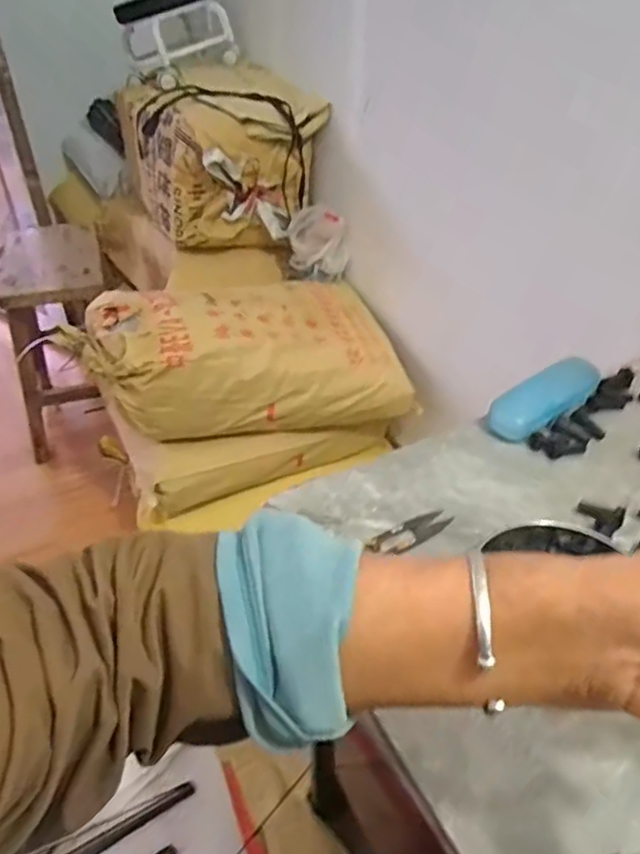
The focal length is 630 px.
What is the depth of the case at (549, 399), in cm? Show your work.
Endpoints: (488, 431), (597, 368)
True size ~ 13.1 cm
Apparent size = sqrt((597 - 488)**2 + (431 - 368)**2) = 126 px
Distance from the camera = focal length * true size / apparent size = 630 * 13.1 / 126 = 65.5 cm
